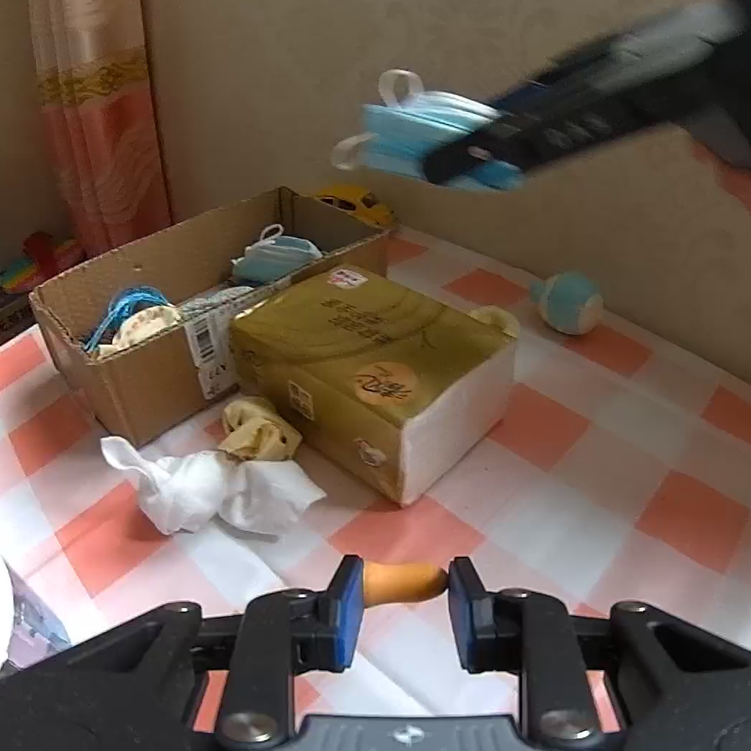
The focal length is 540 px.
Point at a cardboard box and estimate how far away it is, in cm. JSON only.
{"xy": [392, 381], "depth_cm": 25.0}
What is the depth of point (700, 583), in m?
0.238
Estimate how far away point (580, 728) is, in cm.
6.0
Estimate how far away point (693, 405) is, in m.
0.337
